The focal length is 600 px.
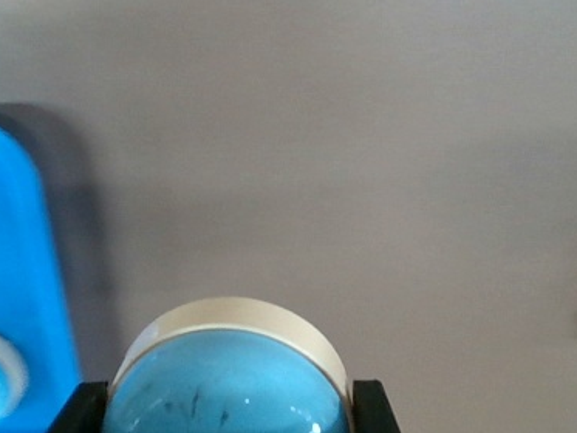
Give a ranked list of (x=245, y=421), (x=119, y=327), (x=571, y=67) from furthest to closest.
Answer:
(x=119, y=327)
(x=571, y=67)
(x=245, y=421)

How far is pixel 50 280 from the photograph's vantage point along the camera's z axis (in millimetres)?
306

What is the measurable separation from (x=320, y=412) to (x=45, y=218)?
210mm

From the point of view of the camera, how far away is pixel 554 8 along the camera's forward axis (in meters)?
0.277

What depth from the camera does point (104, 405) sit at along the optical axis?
15.2 centimetres

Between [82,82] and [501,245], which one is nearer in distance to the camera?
[82,82]

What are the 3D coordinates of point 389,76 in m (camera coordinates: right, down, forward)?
(0.049, -0.069, 0.292)

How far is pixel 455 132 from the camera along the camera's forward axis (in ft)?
0.988

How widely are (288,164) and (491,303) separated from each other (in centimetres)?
13.8

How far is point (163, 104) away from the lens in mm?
301

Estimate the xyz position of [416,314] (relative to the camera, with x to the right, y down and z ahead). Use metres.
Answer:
(0.072, 0.055, 0.344)

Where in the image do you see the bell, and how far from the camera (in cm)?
[225, 432], 12.5 cm

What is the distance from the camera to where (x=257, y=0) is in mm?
280

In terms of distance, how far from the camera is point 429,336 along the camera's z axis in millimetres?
349

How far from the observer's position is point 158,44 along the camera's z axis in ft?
0.949

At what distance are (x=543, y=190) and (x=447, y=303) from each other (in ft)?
0.264

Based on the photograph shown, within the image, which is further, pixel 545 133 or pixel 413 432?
pixel 413 432

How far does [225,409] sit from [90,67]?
22.2 centimetres
